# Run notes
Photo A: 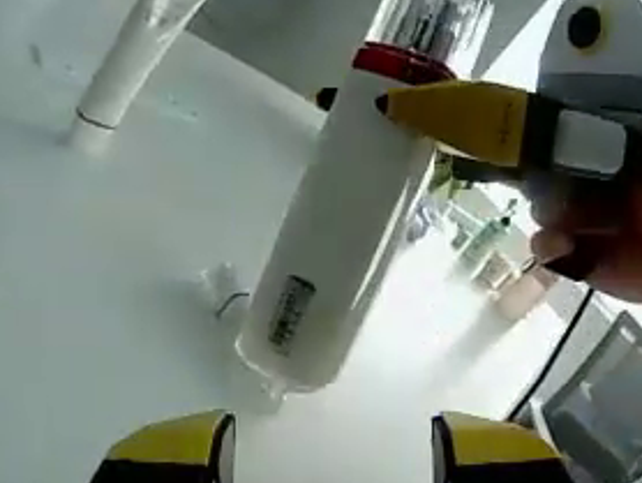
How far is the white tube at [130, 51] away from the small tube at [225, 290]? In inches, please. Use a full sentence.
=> The direct distance between the white tube at [130, 51] and the small tube at [225, 290] works out to 8.3 inches.
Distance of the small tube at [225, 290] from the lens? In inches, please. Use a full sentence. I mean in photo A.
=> The small tube at [225, 290] is at a depth of 14.6 inches.
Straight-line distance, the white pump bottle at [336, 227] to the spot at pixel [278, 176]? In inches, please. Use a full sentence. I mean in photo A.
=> The spot at pixel [278, 176] lies at a distance from the white pump bottle at [336, 227] of about 23.6 inches.
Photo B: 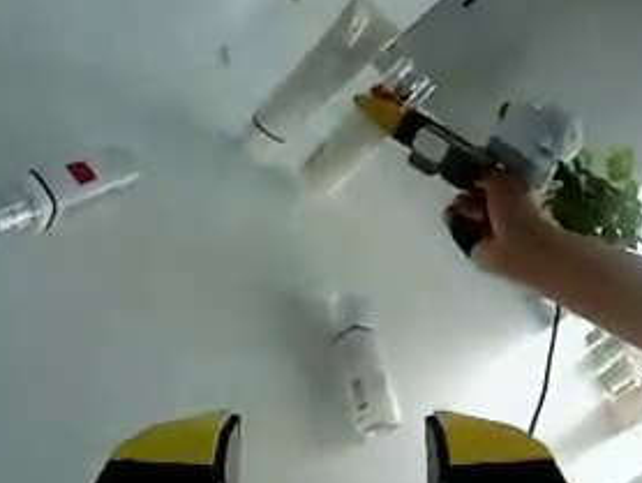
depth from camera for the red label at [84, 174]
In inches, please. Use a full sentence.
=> In camera coordinates, the red label at [84, 174] has a depth of 9.9 inches.
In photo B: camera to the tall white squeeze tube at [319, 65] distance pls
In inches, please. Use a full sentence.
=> The camera sees the tall white squeeze tube at [319, 65] at a depth of 16.0 inches.
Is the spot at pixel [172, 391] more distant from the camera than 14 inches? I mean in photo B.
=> nope
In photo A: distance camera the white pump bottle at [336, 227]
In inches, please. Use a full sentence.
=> The distance between the lens and the white pump bottle at [336, 227] is 6.5 inches.
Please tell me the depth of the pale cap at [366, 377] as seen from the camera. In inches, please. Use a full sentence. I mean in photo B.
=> The distance between the lens and the pale cap at [366, 377] is 13.5 inches.
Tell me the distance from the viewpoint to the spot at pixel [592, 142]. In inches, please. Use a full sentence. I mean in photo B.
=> The distance between the lens and the spot at pixel [592, 142] is 96.6 inches.
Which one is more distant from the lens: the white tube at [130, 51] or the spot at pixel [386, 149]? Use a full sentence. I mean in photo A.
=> Comparing how far the white tube at [130, 51] and the spot at pixel [386, 149] are from the camera, the farther is the white tube at [130, 51].
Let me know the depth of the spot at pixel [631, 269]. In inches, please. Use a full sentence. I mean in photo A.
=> The spot at pixel [631, 269] lies at roughly 8.9 inches from the camera.
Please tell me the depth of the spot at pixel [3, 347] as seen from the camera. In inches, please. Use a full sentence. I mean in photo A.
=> Relative to the camera, the spot at pixel [3, 347] sits at a depth of 8.2 inches.
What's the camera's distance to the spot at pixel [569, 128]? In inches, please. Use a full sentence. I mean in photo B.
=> The spot at pixel [569, 128] lies at roughly 14.3 inches from the camera.
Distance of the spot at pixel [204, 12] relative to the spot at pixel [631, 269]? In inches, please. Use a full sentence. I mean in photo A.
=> The distance separating the spot at pixel [631, 269] and the spot at pixel [204, 12] is roughly 150.5 inches.
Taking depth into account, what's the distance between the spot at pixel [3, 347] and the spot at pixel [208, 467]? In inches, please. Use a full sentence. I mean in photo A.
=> A straight line from the spot at pixel [3, 347] to the spot at pixel [208, 467] would be 7.2 inches long.
